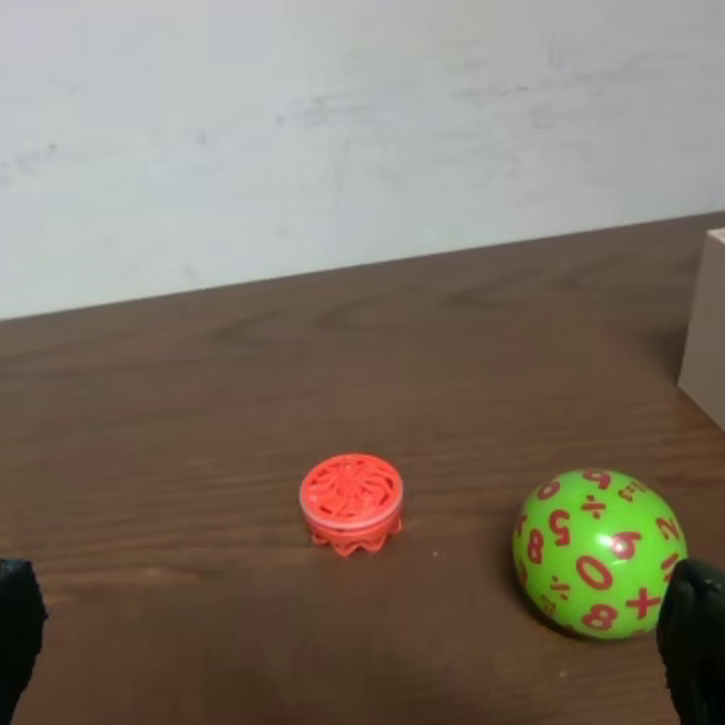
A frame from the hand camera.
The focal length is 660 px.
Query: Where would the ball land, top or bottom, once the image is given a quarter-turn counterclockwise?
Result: Top.
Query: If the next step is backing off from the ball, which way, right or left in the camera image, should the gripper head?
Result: Left.
